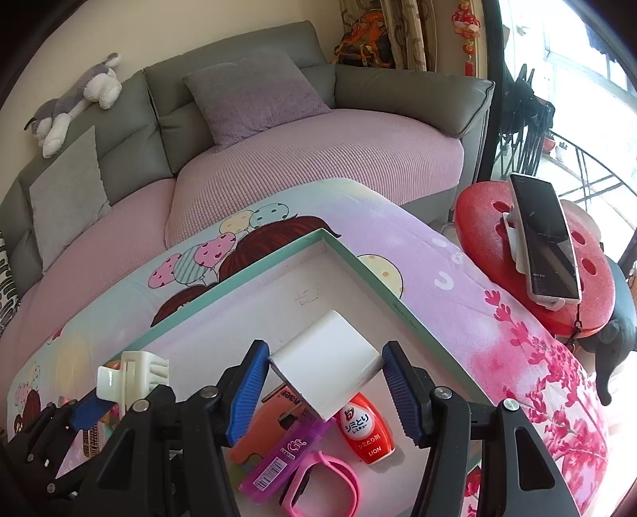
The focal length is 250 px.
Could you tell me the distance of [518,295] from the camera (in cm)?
18.9

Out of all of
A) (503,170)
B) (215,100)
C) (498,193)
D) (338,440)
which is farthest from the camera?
(503,170)

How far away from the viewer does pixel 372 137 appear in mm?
496

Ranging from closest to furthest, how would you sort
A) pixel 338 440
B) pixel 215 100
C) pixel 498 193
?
pixel 338 440, pixel 498 193, pixel 215 100

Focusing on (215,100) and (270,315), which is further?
(215,100)

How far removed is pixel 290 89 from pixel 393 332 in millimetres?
818

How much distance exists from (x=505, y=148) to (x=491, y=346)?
5.299 ft

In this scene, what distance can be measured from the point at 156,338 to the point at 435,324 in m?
0.26

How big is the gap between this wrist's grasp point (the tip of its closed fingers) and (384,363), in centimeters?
3.4

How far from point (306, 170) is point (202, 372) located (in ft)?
1.27

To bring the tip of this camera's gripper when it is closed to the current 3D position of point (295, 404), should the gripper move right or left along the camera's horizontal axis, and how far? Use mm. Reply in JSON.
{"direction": "left", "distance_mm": 19}

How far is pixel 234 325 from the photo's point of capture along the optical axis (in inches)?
8.38

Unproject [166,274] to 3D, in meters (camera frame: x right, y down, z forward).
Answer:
(-0.213, -0.009, 0.285)

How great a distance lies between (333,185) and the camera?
1.171 ft

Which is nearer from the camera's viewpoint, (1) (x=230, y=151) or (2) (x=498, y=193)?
(2) (x=498, y=193)

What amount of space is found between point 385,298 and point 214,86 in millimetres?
838

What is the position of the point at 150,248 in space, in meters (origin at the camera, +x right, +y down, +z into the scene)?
(-0.340, -0.065, 0.392)

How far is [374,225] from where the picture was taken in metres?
0.27

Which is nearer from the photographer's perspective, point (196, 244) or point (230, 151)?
point (196, 244)

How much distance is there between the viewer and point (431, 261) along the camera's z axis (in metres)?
0.23

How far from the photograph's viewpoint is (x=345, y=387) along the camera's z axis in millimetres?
103

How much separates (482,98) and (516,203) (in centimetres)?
58.2

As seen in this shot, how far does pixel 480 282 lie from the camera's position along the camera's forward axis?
0.20 metres

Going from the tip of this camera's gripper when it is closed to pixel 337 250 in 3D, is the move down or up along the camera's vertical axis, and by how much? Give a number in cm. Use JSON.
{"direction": "up", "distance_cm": 6.5}

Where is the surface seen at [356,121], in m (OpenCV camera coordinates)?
(0.094, -0.454, 0.583)

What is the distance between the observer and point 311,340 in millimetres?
114

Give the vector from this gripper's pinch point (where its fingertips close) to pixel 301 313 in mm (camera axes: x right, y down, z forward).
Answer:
(-19, -9, 82)
